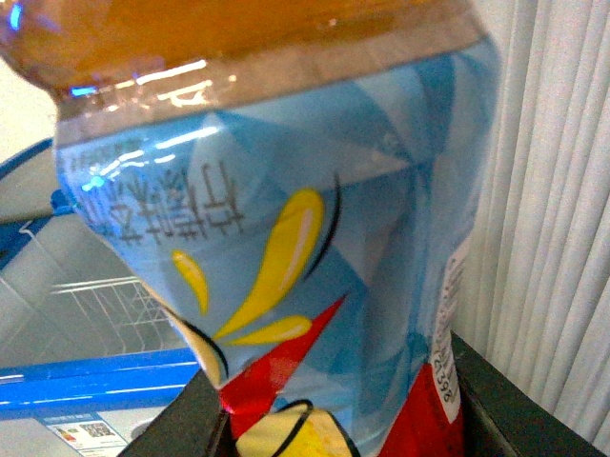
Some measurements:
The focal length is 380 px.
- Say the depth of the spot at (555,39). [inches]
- 15 inches.
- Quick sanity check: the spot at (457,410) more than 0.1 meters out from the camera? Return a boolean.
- False
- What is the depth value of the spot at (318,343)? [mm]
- Around 63 millimeters.
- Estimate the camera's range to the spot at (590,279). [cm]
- Approximately 43 centimeters.
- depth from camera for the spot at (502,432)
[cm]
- Roughly 6 centimeters from the viewpoint.
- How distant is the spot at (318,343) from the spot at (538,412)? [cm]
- That's roughly 4 centimeters.
